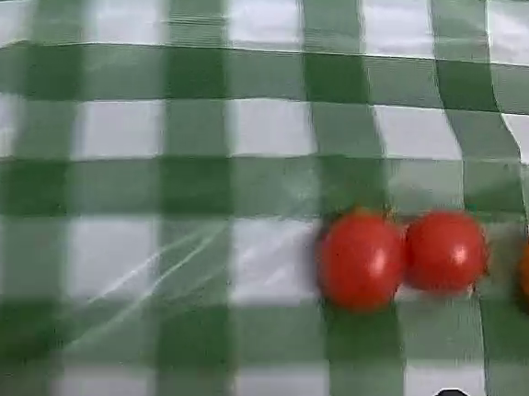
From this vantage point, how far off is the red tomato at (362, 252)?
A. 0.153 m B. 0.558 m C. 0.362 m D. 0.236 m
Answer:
D. 0.236 m
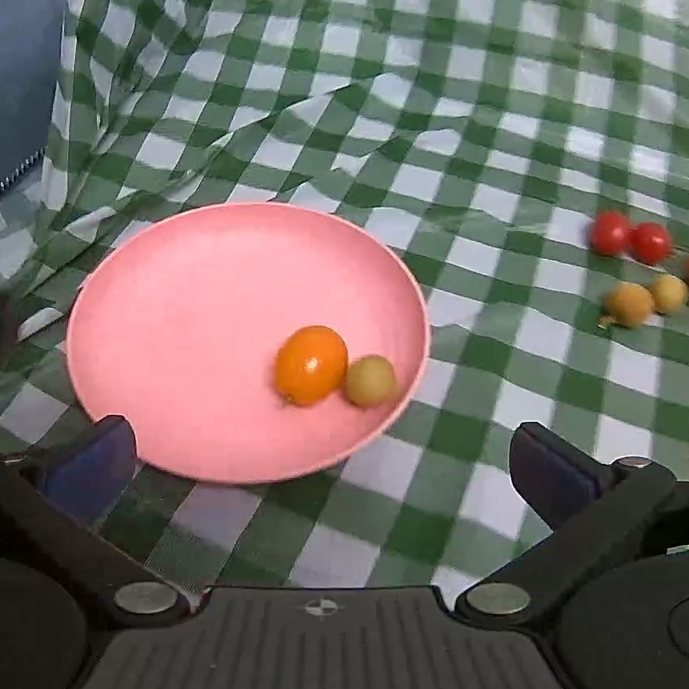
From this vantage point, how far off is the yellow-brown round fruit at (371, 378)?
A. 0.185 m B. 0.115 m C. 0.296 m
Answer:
C. 0.296 m
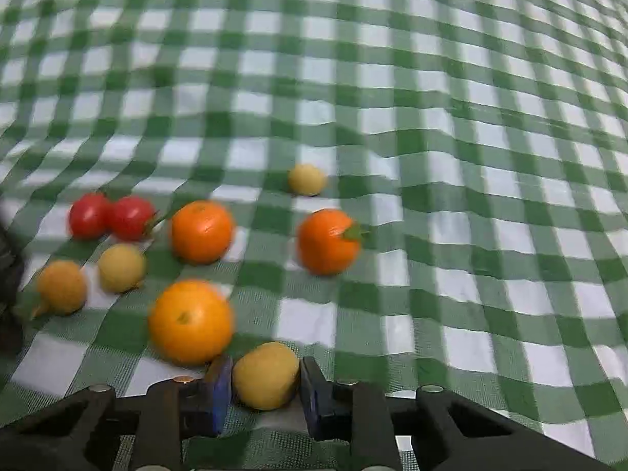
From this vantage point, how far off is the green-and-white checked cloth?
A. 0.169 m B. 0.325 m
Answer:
B. 0.325 m
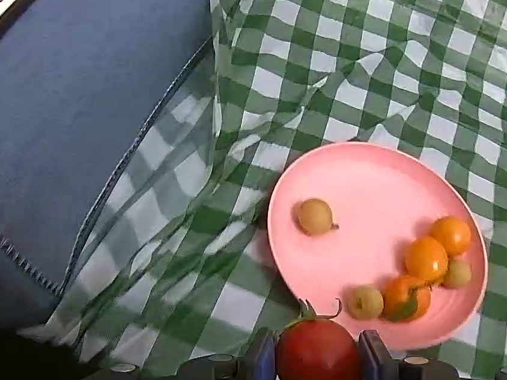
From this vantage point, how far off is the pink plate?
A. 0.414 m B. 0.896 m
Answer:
A. 0.414 m
